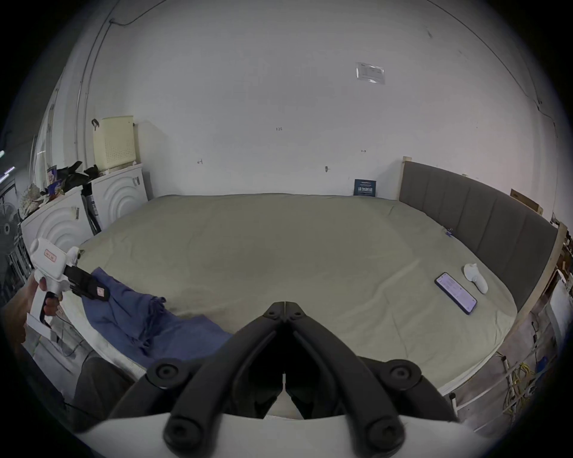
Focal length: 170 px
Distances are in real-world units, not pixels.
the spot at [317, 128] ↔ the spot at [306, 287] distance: 1060 mm
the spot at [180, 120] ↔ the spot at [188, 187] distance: 589 mm
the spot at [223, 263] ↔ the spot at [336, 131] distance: 1096 mm
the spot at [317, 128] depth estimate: 1022 mm
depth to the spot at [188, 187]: 1273 mm
